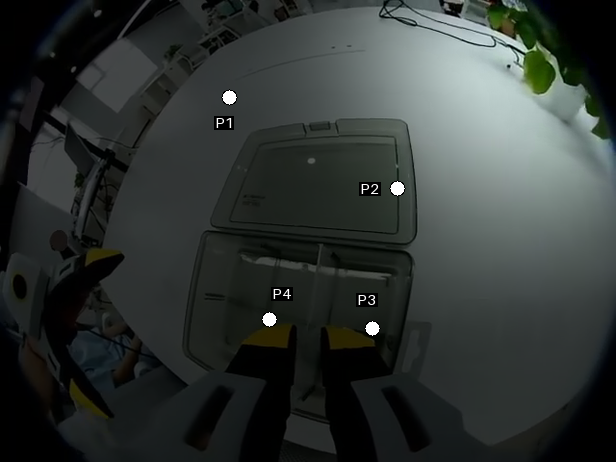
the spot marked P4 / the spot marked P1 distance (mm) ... 400
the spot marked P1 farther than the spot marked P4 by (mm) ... 153
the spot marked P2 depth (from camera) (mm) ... 135
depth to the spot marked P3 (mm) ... 135
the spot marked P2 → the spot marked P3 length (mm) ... 105
